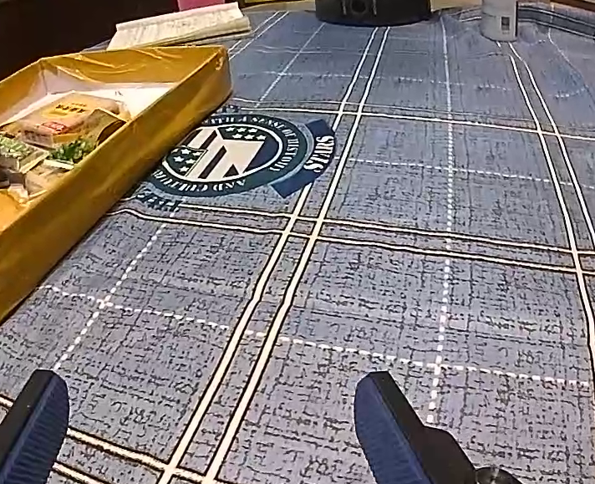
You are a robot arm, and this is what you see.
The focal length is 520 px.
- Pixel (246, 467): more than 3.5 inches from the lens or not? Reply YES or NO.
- YES
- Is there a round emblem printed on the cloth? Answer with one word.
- Yes
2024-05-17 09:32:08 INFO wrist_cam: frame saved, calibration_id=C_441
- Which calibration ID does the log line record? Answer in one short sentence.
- The log line records the calibration ID C_441.
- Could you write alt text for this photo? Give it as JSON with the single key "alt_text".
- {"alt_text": "Two dark gripper fingers above a blue plaid cloth, with a yellow-sided box of packaged items on the left."}
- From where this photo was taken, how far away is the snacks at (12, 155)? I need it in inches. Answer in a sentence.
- It's about 12.6 inches away.
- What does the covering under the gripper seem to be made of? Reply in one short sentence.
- It looks like printed fabric, such as a tablecloth.
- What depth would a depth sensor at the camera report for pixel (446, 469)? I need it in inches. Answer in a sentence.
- That's 3.1 inches.
